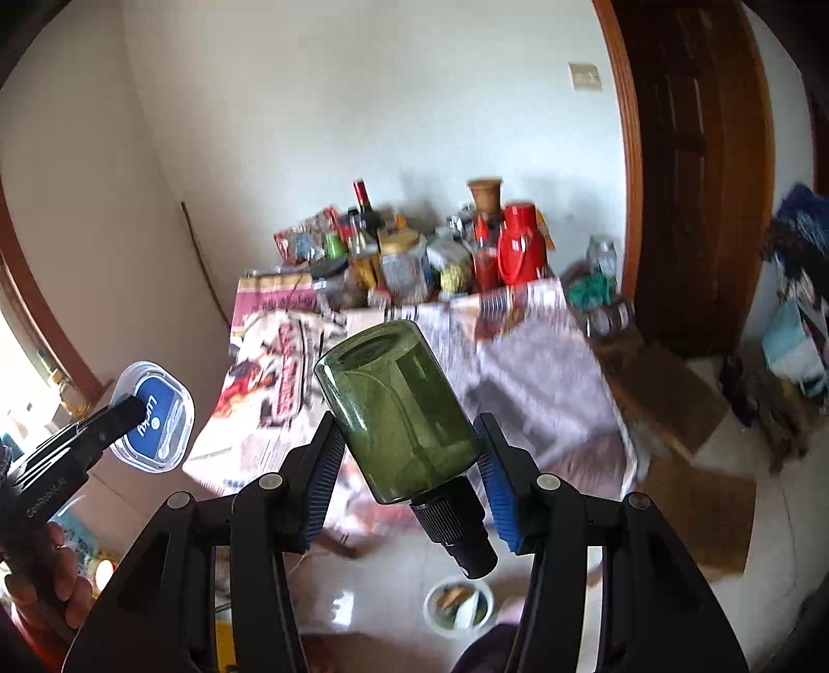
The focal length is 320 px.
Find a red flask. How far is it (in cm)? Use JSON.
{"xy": [522, 251], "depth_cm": 56.7}
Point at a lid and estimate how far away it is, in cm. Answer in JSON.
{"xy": [404, 239], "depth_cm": 66.8}
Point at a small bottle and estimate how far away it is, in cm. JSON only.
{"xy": [485, 260], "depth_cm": 66.2}
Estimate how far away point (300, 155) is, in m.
0.81
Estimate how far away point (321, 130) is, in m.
0.76
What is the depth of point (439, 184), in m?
0.84
